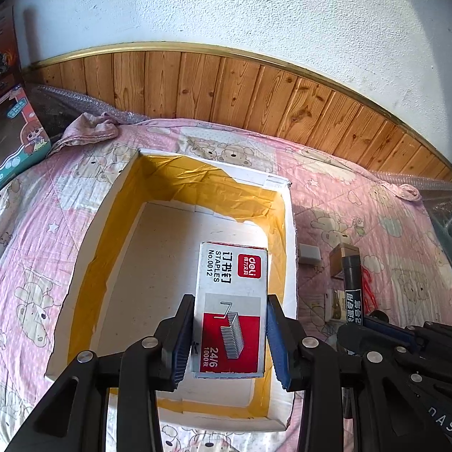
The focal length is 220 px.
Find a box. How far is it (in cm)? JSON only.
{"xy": [228, 347], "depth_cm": 9.9}
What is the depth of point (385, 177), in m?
0.581
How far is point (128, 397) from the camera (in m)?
0.049
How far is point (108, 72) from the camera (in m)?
0.373
